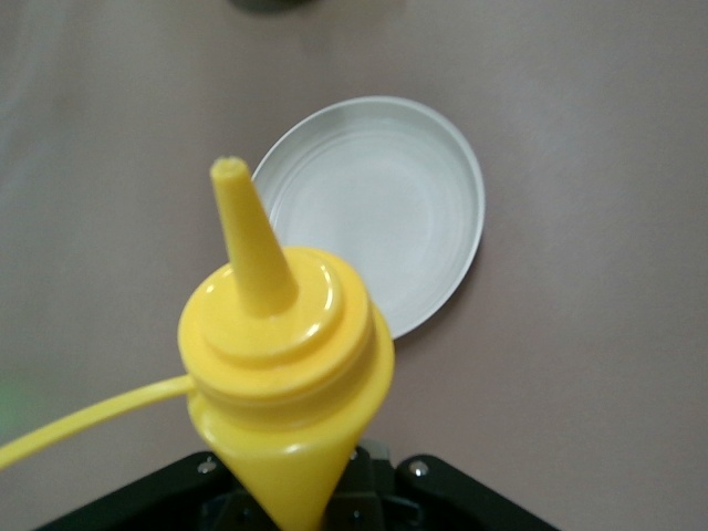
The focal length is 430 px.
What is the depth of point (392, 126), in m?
0.339
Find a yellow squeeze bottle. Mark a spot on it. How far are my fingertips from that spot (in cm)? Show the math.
Where the fingertips would meet: pixel (328, 423), depth ≈ 16.4 cm
Yellow squeeze bottle: pixel (285, 345), depth ≈ 8.0 cm
Forward = object depth - fingertip depth = 8.0 - 16.4 = -8.4 cm
Right of the fingertips ≈ -0.2 cm
Down from the fingertips ≈ -4.5 cm
Distance = √(forward² + right² + down²) = √((-8.4)² + (-0.2)² + (-4.5)²) = 9.5 cm
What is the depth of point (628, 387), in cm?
25.0
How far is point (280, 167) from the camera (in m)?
0.362
